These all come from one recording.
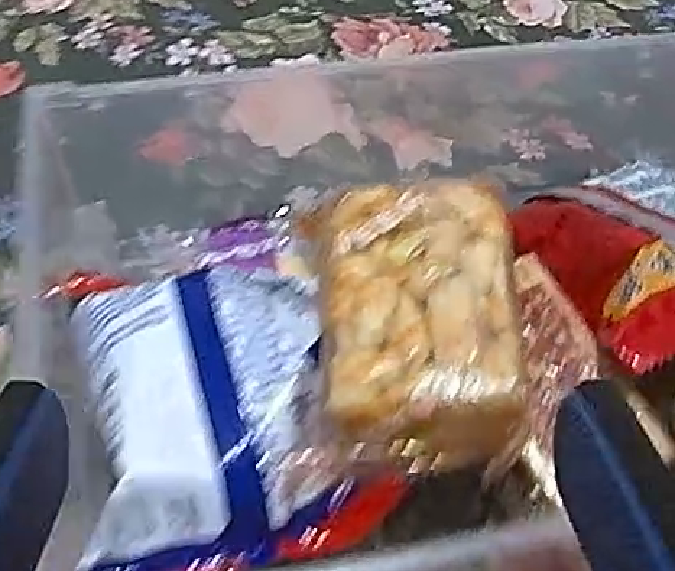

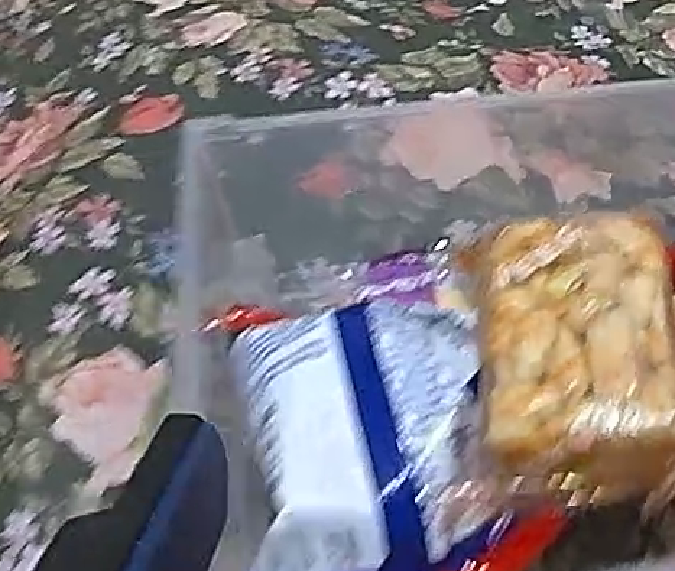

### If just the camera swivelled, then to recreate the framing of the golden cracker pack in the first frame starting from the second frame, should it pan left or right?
right

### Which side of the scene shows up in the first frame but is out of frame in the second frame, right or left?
right

